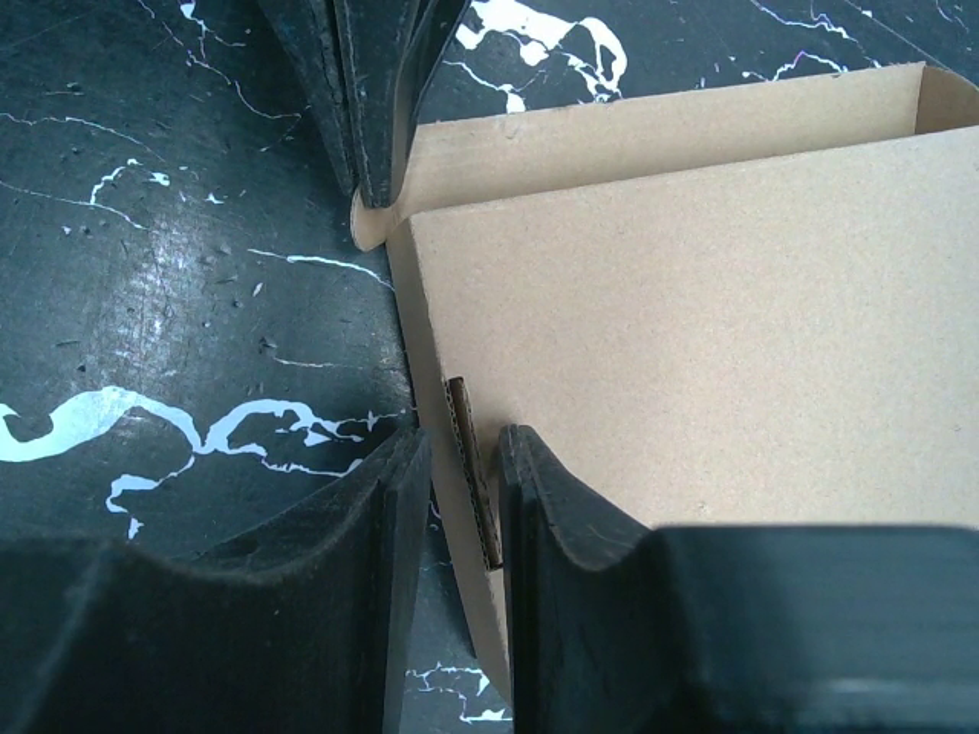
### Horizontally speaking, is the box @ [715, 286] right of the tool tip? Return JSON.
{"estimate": true}

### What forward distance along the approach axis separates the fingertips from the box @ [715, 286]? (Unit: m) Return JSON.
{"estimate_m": 0.038}

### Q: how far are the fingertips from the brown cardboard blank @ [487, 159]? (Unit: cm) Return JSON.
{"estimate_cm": 8.4}

